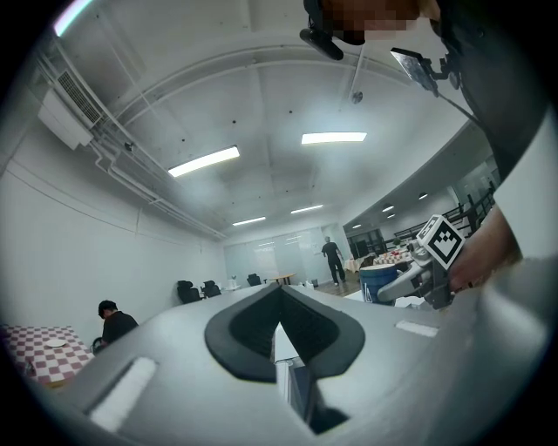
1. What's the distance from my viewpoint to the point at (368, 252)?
12.5 feet, roughly.
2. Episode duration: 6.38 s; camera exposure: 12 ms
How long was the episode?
The episode lasted 6.38 s.
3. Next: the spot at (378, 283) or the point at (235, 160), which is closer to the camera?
Should be the spot at (378, 283).
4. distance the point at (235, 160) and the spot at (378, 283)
roughly 11.9 feet
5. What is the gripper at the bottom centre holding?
It doesn't appear to be holding any object.
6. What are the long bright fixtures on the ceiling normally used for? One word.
Lighting
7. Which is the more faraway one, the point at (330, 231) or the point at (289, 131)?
The point at (330, 231), I'd say.
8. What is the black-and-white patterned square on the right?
It is a square fiducial marker mounted on a hand-held device.
